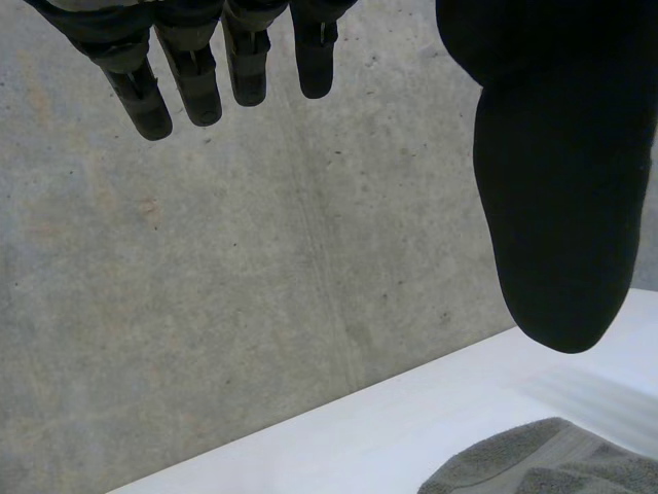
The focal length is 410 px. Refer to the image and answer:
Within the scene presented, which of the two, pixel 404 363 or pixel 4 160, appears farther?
pixel 404 363

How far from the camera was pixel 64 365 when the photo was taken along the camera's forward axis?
1.960 ft

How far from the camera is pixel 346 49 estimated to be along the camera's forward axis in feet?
2.297

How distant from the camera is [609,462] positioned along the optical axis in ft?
1.333

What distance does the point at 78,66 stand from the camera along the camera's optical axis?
0.580 meters

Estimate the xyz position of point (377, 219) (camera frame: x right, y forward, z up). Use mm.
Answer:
(87, 736, 56)

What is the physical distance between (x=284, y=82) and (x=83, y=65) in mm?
296

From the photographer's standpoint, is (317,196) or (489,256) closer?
(317,196)

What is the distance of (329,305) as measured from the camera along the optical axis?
0.716 metres

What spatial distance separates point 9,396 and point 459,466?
0.621 meters

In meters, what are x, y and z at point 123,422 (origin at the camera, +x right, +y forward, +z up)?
(-0.322, 0.625, -0.269)

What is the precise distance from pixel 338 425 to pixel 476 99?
2.145ft

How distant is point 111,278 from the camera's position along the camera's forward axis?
0.610m

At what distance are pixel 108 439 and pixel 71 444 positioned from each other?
5.0cm

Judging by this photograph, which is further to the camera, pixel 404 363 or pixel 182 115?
pixel 404 363

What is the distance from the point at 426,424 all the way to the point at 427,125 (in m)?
0.520

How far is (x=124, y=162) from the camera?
0.607 meters

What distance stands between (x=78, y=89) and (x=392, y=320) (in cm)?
62.9

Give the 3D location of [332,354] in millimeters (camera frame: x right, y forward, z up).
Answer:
(5, 722, -186)

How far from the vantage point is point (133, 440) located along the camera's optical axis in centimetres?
63.0

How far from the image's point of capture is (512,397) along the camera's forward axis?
60.4 cm
